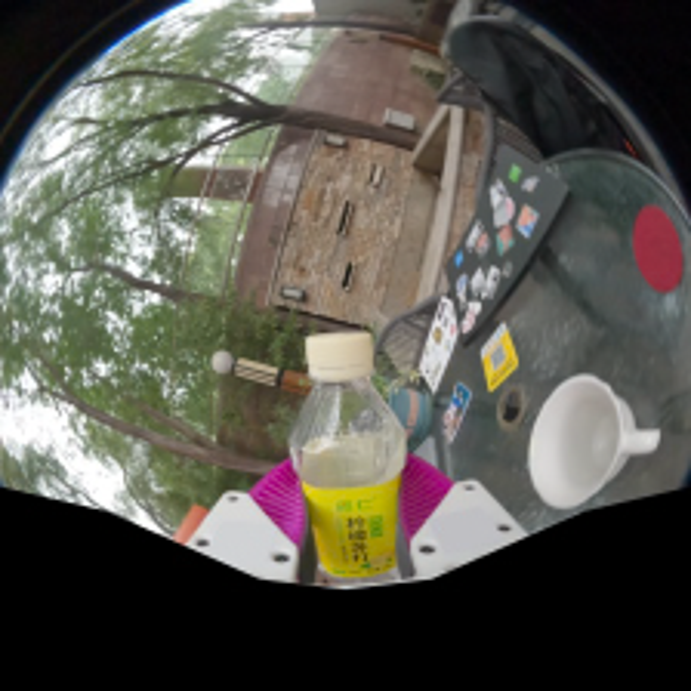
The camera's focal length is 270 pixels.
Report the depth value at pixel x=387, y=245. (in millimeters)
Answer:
3158mm.
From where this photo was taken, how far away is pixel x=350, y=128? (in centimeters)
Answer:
257.9cm.
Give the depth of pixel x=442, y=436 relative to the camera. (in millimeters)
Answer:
515mm.
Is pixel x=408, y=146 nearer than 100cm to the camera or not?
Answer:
No.
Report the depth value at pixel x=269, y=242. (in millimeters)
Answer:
3097mm.
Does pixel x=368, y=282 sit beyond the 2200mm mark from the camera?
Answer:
Yes.
